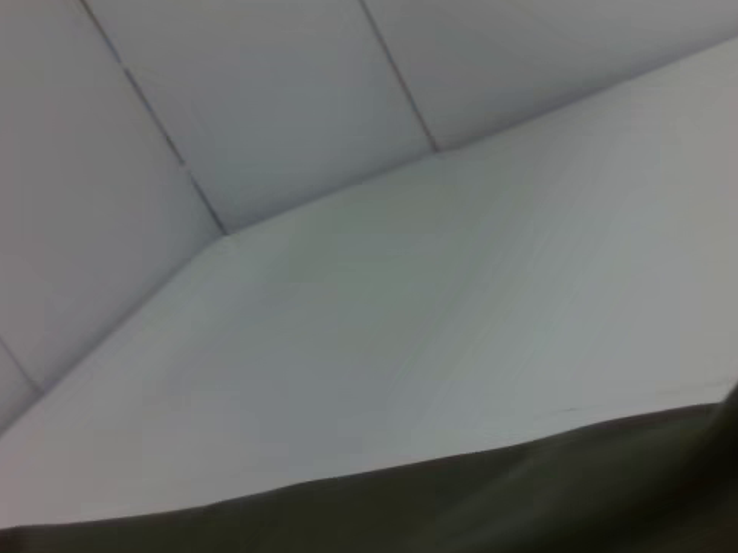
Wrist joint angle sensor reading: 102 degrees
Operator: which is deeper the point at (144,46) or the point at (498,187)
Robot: point at (144,46)
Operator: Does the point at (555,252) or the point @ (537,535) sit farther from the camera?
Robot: point at (555,252)
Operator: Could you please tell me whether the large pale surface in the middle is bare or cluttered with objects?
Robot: It is bare.
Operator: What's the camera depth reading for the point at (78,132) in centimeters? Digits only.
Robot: 121.2
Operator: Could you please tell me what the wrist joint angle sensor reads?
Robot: 102 degrees
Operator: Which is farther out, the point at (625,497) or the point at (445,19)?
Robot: point at (445,19)
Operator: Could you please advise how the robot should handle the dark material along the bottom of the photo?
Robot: Approach it slowly and grip it gently, since it is unclear what it is.
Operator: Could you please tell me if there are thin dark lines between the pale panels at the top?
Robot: Yes, there are.
